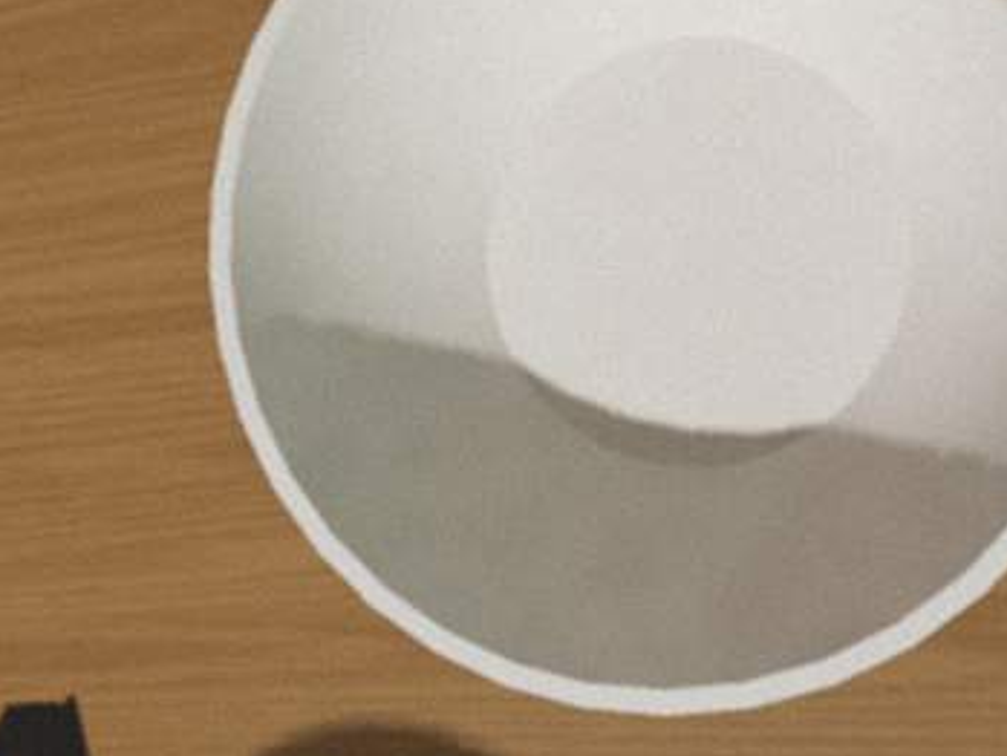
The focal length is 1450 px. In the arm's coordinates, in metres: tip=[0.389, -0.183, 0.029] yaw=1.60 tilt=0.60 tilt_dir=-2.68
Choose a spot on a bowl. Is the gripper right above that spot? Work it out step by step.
Bowl: pixel (679, 240)
Spot straight below the gripper: (857, 565)
Error right in the picture ~ -0.027 m
Error up in the picture ~ 0.045 m
Picture right, in the arm's axes = (cos(yaw), sin(yaw)) = (cos(1.60), sin(1.60)) = (-0.029, 1.000)
Picture up, in the arm's axes = (-sin(yaw), cos(yaw)) = (-1.000, -0.029)
Move = error right * picture right + error up * picture up = -0.027 * (-0.029, 1.000) + 0.045 * (-1.000, -0.029) = (-0.044, -0.028) m
Goal = tip + move = (0.389, -0.183) + (-0.044, -0.028) = (0.345, -0.211) m
Distance to move = sqrt((-0.044)**2 + (-0.028)**2) = 0.052 m
Lined up (within 0.02 m)? 0.052 >= 0.02, so no
